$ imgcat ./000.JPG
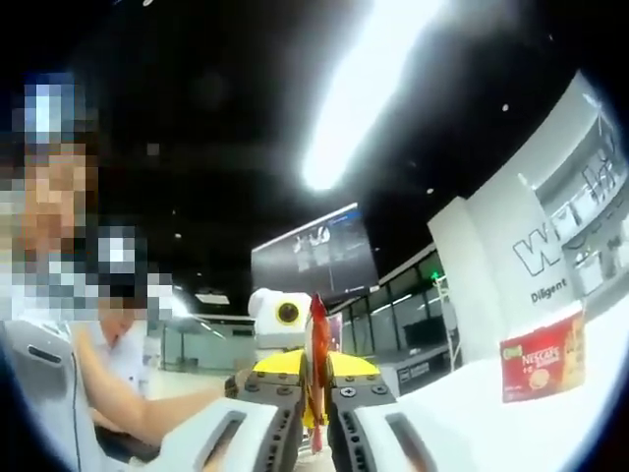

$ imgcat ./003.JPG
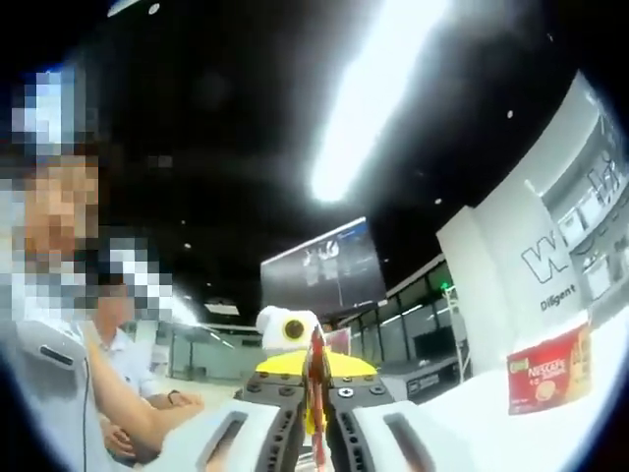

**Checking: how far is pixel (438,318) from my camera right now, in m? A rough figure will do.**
~3.1 meters

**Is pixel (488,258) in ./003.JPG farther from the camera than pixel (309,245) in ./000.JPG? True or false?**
true

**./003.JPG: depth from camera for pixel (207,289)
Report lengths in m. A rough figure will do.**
~3.9 meters

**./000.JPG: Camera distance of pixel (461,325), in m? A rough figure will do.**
~2.0 meters

